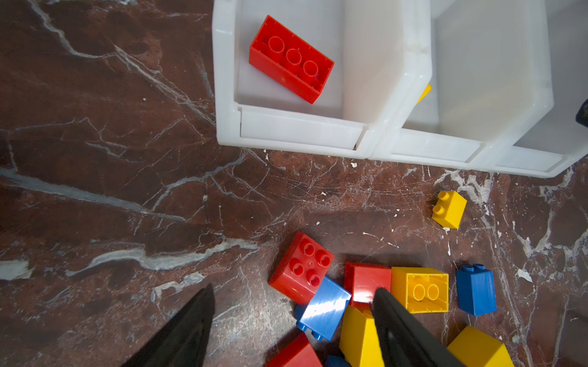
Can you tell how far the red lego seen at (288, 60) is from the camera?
6.8 inches
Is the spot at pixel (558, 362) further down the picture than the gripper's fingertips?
yes
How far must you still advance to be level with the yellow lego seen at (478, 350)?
1.9 inches
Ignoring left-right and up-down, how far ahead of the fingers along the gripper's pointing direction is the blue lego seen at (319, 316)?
1.7 inches
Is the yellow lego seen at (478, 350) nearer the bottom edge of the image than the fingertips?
yes
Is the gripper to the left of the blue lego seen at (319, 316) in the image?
yes
